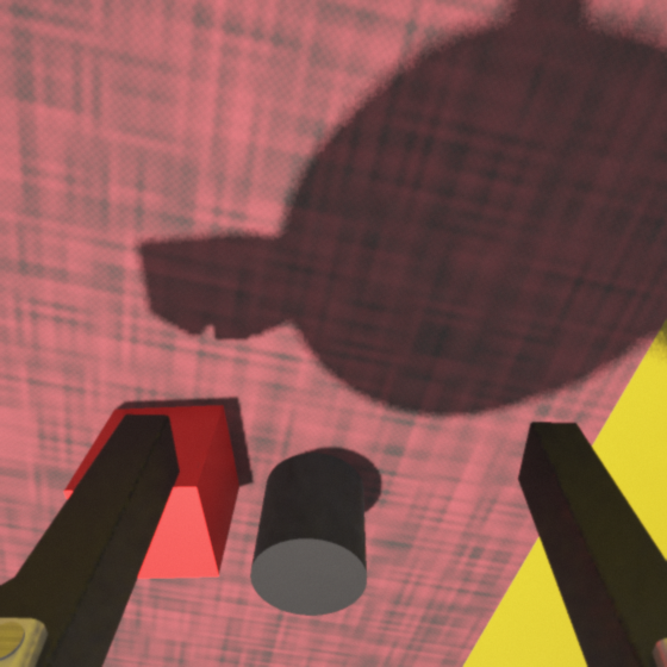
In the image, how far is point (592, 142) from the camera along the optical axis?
12.5cm

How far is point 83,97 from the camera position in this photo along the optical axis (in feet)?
0.402

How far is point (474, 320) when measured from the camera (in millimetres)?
148

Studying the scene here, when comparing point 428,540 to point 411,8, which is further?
point 428,540

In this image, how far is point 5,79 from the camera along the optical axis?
4.76 inches

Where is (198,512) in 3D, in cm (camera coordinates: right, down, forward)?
(-3.5, 4.6, 13.8)

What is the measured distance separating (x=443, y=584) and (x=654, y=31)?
0.183m

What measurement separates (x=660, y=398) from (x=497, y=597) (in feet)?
0.327

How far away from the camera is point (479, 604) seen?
0.207 m

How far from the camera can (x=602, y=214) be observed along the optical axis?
13.3 cm

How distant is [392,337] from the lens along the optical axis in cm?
15.1

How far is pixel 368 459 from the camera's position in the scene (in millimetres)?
173

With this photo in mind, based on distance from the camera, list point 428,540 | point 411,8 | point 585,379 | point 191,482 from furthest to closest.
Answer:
1. point 428,540
2. point 585,379
3. point 191,482
4. point 411,8

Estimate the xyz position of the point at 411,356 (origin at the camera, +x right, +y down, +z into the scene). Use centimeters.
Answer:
(2.2, 0.7, 15.4)

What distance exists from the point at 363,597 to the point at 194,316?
5.16 inches

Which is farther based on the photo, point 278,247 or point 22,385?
point 22,385
